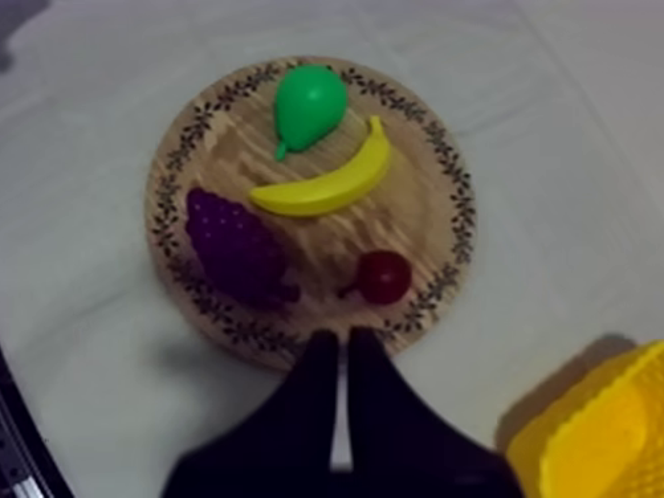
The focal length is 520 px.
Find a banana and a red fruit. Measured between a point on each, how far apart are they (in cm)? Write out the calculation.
Banana: at (321, 179), depth: about 44.1 cm
Red fruit: at (385, 276), depth: about 42.7 cm
Gap across the image: about 9.9 cm
Depth gap = 44.1 - 42.7 = 1.4 cm
Straight-line distance = sqrt(gap across the image^2 + depth gap^2) = sqrt(9.9^2 + 1.4^2) = 10.0 cm
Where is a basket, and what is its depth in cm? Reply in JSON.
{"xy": [626, 425], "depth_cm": 49.3}
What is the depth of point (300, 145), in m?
0.460
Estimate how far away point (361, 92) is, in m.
0.498
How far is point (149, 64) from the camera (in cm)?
46.5
